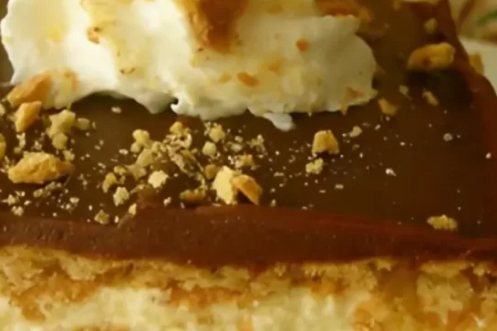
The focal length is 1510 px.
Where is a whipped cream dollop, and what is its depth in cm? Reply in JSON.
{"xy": [191, 21], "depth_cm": 17.6}
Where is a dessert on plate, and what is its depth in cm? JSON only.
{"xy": [195, 226], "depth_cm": 16.2}
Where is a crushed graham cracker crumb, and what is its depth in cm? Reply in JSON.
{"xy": [38, 169], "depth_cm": 16.7}
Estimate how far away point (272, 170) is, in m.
0.17
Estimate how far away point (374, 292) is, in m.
0.17
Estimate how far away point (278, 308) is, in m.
0.17
